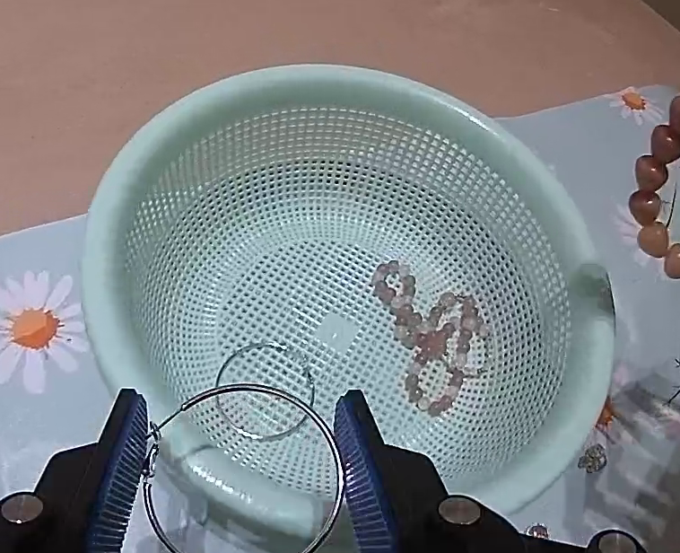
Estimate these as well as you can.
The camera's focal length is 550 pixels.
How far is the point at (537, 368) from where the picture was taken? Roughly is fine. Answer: The camera is 9 inches from the point at (537, 368).
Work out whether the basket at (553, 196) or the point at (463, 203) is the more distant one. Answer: I'd go with the point at (463, 203).
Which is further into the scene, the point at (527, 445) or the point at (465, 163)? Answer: I think the point at (465, 163).
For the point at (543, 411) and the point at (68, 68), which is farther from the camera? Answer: Farther: the point at (68, 68)
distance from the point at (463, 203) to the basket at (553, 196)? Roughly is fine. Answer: Straight line: 2 inches.
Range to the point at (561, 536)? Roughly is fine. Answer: It's roughly 9 inches from the lens.
